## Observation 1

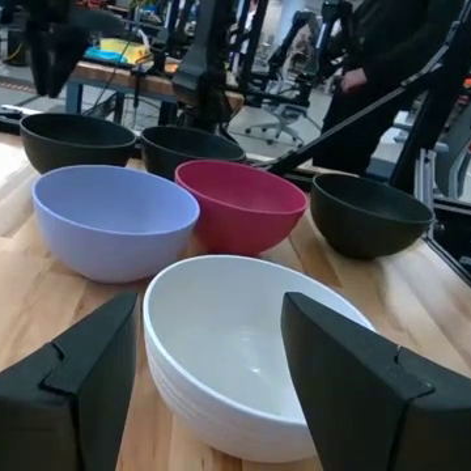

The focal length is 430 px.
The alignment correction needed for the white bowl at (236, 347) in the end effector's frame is 33 mm right and 133 mm down.
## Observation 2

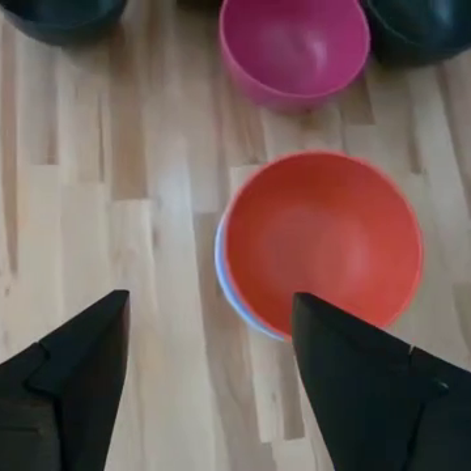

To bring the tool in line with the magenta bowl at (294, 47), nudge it right.
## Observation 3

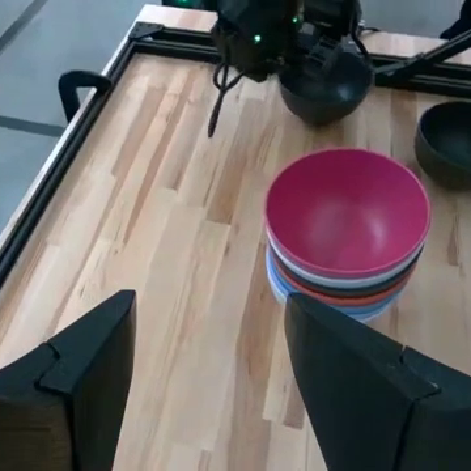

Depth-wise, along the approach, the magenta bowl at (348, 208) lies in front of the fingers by 350 mm.
